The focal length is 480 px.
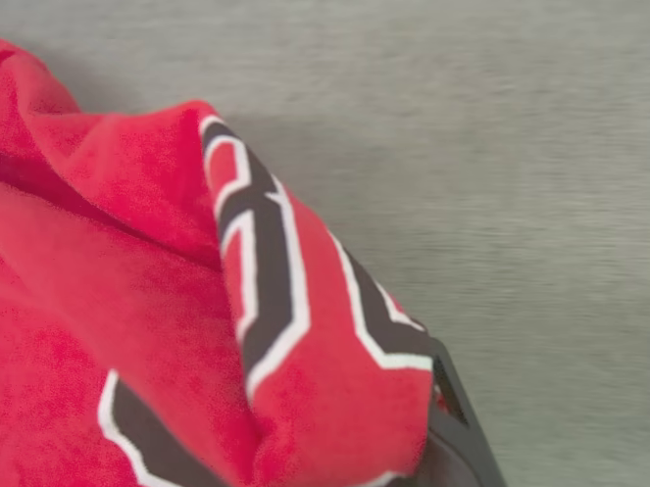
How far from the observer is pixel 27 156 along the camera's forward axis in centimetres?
16.2

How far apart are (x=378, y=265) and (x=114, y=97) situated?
0.369 ft

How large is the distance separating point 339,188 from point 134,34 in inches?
3.79

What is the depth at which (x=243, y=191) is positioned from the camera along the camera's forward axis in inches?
3.61

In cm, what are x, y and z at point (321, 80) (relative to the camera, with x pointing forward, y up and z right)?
(17.4, 5.7, -0.1)

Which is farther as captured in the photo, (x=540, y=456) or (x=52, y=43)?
(x=52, y=43)

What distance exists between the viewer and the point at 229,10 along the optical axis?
0.185 m

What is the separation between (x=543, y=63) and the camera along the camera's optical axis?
162mm

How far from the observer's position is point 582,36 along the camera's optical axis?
0.533ft

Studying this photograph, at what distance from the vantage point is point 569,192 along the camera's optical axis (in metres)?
0.153

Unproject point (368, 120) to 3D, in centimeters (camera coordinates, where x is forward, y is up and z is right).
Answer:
(16.8, 4.2, 1.5)

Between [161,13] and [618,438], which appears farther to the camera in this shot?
[161,13]

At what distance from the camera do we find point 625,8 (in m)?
0.163

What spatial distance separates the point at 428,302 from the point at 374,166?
0.162 ft

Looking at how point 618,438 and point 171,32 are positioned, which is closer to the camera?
point 618,438

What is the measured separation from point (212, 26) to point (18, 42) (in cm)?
7.4

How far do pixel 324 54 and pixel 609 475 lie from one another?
16.9cm

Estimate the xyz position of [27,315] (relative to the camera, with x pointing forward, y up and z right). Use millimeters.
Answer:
(160, -22, -90)

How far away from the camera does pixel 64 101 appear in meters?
0.168

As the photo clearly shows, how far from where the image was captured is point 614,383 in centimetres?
14.0
